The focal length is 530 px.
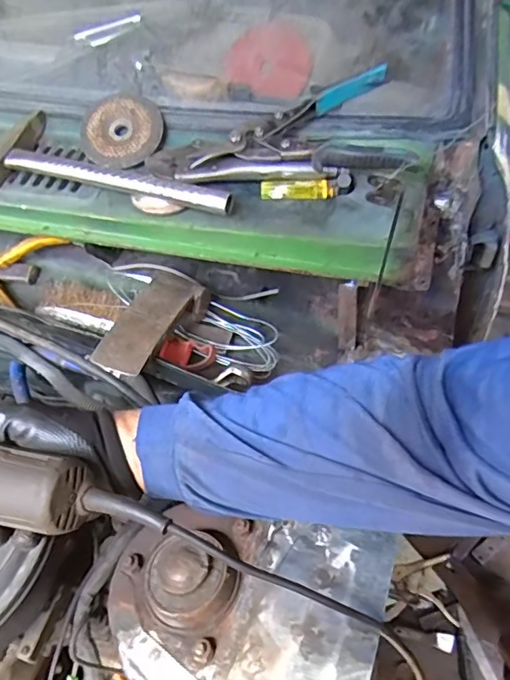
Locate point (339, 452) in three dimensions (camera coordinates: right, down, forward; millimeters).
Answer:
(53, 72, 324)

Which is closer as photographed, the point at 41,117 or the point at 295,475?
the point at 295,475

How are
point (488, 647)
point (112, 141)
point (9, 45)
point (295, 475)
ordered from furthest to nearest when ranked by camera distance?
point (488, 647) > point (9, 45) > point (112, 141) > point (295, 475)

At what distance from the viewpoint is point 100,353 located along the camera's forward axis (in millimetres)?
489

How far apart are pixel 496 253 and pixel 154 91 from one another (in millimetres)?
476

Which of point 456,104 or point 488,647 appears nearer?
point 456,104

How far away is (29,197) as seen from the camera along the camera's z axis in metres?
0.590

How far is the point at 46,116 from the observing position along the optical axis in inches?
25.11

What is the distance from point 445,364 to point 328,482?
4.11 inches

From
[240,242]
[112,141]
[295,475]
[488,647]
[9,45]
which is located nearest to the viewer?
[295,475]

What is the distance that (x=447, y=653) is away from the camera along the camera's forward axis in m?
1.217

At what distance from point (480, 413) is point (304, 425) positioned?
111 mm

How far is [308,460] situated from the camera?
33.3cm

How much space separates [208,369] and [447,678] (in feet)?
3.666

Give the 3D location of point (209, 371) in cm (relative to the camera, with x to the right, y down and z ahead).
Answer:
(-4.7, 3.5, 55.7)

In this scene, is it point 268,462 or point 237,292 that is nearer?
point 268,462

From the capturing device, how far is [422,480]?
29.4 centimetres

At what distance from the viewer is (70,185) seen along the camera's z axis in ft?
1.909

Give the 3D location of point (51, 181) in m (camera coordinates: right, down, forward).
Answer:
(-0.217, -0.168, 0.590)

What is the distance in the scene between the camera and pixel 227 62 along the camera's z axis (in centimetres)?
62.0

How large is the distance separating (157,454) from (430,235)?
38.1cm

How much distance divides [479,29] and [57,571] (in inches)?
29.67

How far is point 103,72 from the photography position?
63.2cm
